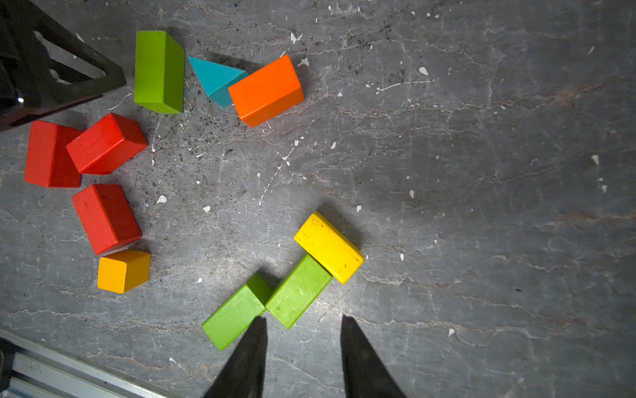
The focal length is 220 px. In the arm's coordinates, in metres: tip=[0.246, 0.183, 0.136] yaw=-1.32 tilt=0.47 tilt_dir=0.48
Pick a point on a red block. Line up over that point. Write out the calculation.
Red block: pixel (107, 145)
Where the gripper would land: (322, 261)
Error right in the image ≈ -0.205 m
Error up in the image ≈ 0.096 m
Image right, in the arm's axes = (cos(yaw), sin(yaw)) = (cos(-1.32), sin(-1.32)) = (0.248, -0.969)
Image up, in the arm's axes = (-sin(yaw), cos(yaw)) = (0.969, 0.248)
Move = error right × image right + error up × image up = -0.205 × (0.248, -0.969) + 0.096 × (0.969, 0.248) = (0.042, 0.222) m
Target = tip + move = (0.246, 0.183) + (0.042, 0.222) = (0.288, 0.405) m
Distance to move = √(0.042² + 0.222²) = 0.226 m
Lined up before moving (within 0.02 m)? 0.226 ≥ 0.02, so no
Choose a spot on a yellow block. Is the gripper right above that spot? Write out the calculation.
Yellow block: pixel (321, 239)
Where the gripper would land: (322, 261)
Error right in the image ≈ -0.001 m
Error up in the image ≈ 0.018 m
Image right, in the arm's axes = (cos(yaw), sin(yaw)) = (cos(-1.32), sin(-1.32)) = (0.248, -0.969)
Image up, in the arm's axes = (-sin(yaw), cos(yaw)) = (0.969, 0.248)
Move = error right × image right + error up × image up = -0.001 × (0.248, -0.969) + 0.018 × (0.969, 0.248) = (0.017, 0.005) m
Target = tip + move = (0.246, 0.183) + (0.017, 0.005) = (0.263, 0.188) m
Distance to move = √(0.017² + 0.005²) = 0.018 m
Lined up (within 0.02 m)? 0.018 < 0.02, so yes
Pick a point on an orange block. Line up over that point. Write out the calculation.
Orange block: pixel (268, 92)
Where the gripper would land: (322, 261)
Error right in the image ≈ -0.047 m
Error up in the image ≈ 0.136 m
Image right, in the arm's axes = (cos(yaw), sin(yaw)) = (cos(-1.32), sin(-1.32)) = (0.248, -0.969)
Image up, in the arm's axes = (-sin(yaw), cos(yaw)) = (0.969, 0.248)
Move = error right × image right + error up × image up = -0.047 × (0.248, -0.969) + 0.136 × (0.969, 0.248) = (0.120, 0.079) m
Target = tip + move = (0.246, 0.183) + (0.120, 0.079) = (0.366, 0.262) m
Distance to move = √(0.120² + 0.079²) = 0.144 m
Lined up before moving (within 0.02 m)? 0.144 ≥ 0.02, so no
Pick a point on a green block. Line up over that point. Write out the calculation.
Green block: pixel (160, 58)
Where the gripper would land: (322, 261)
Error right in the image ≈ -0.147 m
Error up in the image ≈ 0.167 m
Image right, in the arm's axes = (cos(yaw), sin(yaw)) = (cos(-1.32), sin(-1.32)) = (0.248, -0.969)
Image up, in the arm's axes = (-sin(yaw), cos(yaw)) = (0.969, 0.248)
Move = error right × image right + error up × image up = -0.147 × (0.248, -0.969) + 0.167 × (0.969, 0.248) = (0.125, 0.184) m
Target = tip + move = (0.246, 0.183) + (0.125, 0.184) = (0.371, 0.367) m
Distance to move = √(0.125² + 0.184²) = 0.222 m
Lined up before moving (within 0.02 m)? 0.222 ≥ 0.02, so no
